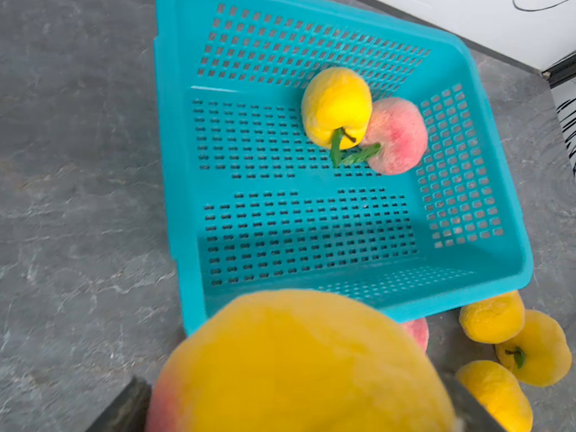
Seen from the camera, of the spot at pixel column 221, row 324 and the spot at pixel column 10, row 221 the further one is the spot at pixel column 10, row 221.
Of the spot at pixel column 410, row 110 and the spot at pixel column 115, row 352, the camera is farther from the spot at pixel column 410, row 110.
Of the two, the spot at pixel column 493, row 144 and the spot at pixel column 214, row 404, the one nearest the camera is the spot at pixel column 214, row 404.
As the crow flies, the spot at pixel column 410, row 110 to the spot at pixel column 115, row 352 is 34.1 centimetres.
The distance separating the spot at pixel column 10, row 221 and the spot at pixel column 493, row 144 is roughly 44.6 centimetres.
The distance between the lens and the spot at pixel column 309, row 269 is 38.1 centimetres.
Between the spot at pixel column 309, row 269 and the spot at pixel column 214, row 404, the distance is 31.3 centimetres.
